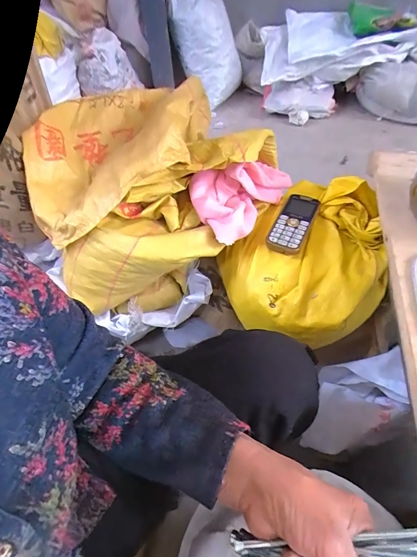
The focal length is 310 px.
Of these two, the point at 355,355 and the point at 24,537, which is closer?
the point at 24,537

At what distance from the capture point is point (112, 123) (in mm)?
595

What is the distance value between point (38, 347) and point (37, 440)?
0.07m

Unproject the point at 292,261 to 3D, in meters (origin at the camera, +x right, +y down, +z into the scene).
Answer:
(0.136, -0.028, 0.501)

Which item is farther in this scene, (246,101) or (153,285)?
(246,101)

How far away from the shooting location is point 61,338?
28.9cm

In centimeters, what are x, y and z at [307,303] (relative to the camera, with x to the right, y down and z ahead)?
(15.2, 3.9, 47.6)

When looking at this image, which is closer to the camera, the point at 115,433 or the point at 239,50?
the point at 115,433

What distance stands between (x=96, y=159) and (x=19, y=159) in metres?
0.12

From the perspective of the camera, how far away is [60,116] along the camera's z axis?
1.846 feet

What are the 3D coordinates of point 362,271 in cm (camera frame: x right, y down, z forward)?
(25.1, -1.1, 50.2)

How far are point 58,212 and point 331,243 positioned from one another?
0.46 metres

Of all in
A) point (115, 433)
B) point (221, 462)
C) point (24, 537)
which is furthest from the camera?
point (115, 433)

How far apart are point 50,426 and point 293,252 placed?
1.292 feet

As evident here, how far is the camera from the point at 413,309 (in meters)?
0.36

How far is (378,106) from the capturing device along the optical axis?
1.78 meters

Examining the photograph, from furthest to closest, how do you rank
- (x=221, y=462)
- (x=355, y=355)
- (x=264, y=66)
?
(x=264, y=66)
(x=355, y=355)
(x=221, y=462)

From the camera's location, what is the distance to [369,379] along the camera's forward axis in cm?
47.8

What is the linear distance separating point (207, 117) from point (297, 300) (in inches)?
20.74

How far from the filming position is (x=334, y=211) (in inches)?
21.70

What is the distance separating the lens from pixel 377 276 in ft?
1.69

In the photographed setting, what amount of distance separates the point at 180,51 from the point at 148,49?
0.17m

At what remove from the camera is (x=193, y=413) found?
0.29m
